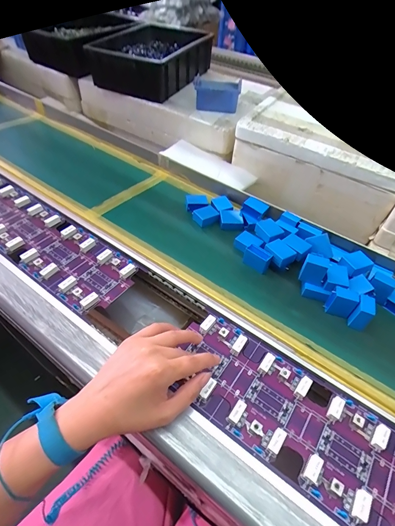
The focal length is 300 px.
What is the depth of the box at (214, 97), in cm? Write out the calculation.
Endpoints: (193, 84), (241, 84)
Physical size ≈ 10.4 cm
Apparent size = 241 − 193 = 48 px
Depth = focal length × physical size ÷ apparent size = 300 × 10.4 ÷ 48 = 65.0 cm
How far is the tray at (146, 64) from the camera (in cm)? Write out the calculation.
Endpoints: (84, 51), (209, 67)
Physical size ≈ 29.6 cm
Apparent size = √((209 − 84)² + (67 − 51)²) = 126 px
Depth = focal length × physical size ÷ apparent size = 300 × 29.6 ÷ 126 = 70.5 cm
